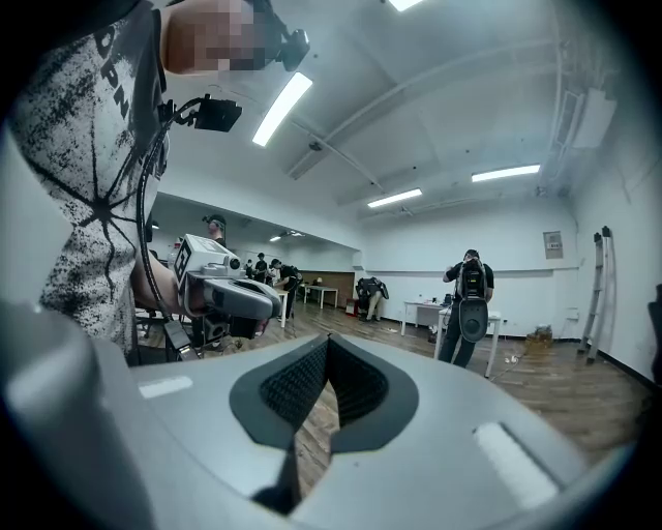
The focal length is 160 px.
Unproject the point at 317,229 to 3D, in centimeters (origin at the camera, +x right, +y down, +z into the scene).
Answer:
(-39.2, -76.4, 395.3)

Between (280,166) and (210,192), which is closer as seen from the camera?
(210,192)

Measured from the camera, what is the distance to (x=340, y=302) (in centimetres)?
542.5

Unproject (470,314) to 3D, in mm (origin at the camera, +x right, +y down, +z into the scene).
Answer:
(1497, 601, 1318)

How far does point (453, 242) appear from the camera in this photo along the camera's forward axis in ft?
10.815

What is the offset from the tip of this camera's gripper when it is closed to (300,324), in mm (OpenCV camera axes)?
(-695, 1396, 3155)

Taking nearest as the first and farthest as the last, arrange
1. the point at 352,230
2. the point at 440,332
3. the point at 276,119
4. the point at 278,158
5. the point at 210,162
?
the point at 276,119
the point at 440,332
the point at 210,162
the point at 278,158
the point at 352,230

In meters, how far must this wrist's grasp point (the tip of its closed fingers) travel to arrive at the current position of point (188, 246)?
0.237

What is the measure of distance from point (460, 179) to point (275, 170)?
169.62 inches

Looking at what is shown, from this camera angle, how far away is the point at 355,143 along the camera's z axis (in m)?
2.523

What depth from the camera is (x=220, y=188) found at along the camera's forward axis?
260.0cm

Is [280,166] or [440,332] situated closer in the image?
[440,332]

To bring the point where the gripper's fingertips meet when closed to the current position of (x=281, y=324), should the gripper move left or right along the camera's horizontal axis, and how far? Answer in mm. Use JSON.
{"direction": "left", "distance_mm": 1042}

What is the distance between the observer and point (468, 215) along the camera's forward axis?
3081 mm

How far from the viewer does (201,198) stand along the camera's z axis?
236.7 centimetres

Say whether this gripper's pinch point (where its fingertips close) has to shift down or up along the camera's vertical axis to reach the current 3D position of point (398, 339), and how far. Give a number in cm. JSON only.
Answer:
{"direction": "down", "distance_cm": 153.8}

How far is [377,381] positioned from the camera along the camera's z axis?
6.7cm

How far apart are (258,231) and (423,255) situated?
212.62 inches

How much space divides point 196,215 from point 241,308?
519.8cm

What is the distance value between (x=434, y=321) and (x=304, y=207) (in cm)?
423.4

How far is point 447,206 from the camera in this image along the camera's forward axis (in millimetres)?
3469

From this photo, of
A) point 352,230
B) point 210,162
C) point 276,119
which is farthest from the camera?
point 352,230

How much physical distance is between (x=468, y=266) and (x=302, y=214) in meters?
3.422

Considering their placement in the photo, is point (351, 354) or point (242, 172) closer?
point (351, 354)

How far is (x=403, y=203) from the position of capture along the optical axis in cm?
396.2

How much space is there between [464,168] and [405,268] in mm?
2835

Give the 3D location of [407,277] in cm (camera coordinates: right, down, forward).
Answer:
(206.6, 52.5, 405.6)
